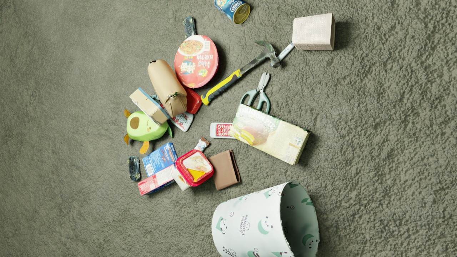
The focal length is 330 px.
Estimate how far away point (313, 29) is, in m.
0.924
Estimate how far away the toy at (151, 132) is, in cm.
131.1
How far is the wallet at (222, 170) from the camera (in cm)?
115.1
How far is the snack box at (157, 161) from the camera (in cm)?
130.3
